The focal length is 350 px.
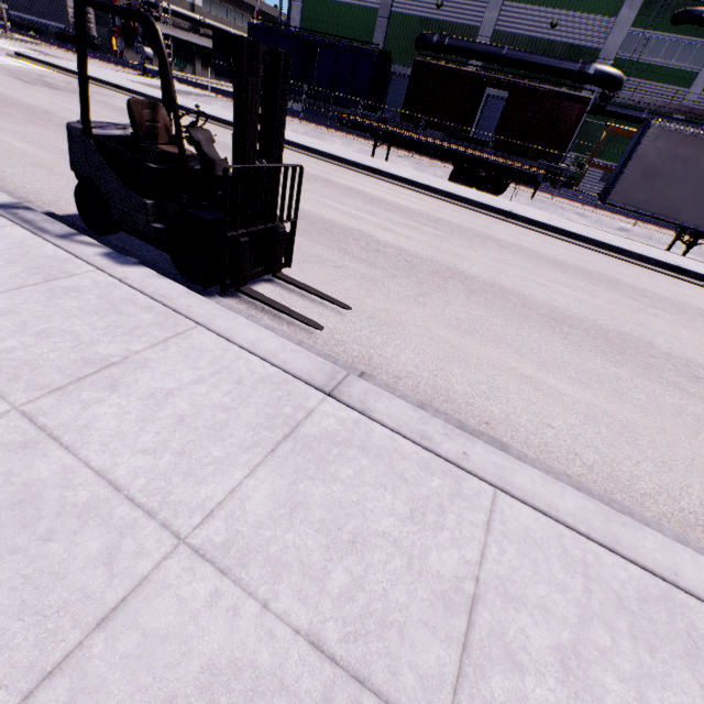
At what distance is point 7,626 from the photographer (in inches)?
48.5

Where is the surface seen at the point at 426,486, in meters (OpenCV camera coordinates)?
(0.44, 0.80, 2.09)

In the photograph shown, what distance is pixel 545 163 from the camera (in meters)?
22.1

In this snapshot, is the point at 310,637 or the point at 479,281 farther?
the point at 479,281

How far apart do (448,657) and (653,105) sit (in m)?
46.0

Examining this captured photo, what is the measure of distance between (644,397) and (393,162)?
19.1 meters

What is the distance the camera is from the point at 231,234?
11.1 ft

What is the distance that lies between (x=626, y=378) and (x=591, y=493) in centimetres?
251

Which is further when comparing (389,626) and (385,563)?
(385,563)

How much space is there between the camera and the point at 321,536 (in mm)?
1724

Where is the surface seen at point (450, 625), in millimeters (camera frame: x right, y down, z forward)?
(429, 1192, 1535)

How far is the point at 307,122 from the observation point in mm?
24172

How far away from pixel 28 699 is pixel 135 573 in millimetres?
403

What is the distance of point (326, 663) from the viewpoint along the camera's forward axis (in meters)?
1.34

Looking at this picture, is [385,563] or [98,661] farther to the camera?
[385,563]

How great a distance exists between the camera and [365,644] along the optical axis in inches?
55.7

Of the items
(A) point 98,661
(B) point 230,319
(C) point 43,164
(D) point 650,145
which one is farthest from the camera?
(D) point 650,145

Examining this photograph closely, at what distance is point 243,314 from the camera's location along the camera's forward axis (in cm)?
353

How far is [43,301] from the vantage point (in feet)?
8.84

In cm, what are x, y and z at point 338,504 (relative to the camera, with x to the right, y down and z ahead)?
(-7, 81, 188)

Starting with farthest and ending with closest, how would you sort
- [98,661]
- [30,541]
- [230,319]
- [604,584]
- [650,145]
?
1. [650,145]
2. [230,319]
3. [604,584]
4. [30,541]
5. [98,661]

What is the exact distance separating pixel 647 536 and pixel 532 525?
748 millimetres

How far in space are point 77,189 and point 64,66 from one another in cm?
2227
